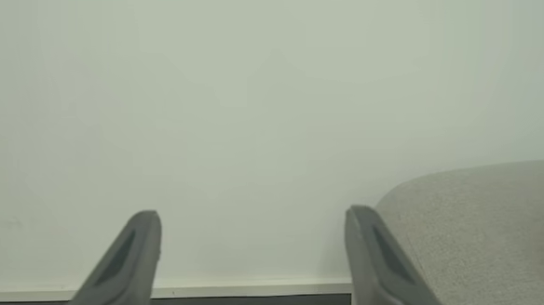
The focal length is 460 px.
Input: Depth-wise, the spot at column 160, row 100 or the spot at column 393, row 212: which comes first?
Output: The spot at column 393, row 212 is closest.
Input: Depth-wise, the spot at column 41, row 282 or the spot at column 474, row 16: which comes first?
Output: The spot at column 474, row 16 is closest.
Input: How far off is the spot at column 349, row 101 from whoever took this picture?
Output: I'd estimate 663 mm.
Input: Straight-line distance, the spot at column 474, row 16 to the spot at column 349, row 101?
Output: Best guess: 189 mm.
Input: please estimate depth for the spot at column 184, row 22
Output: Depth: 618 mm.
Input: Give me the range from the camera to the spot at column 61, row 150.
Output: Somewhere near 699 mm.
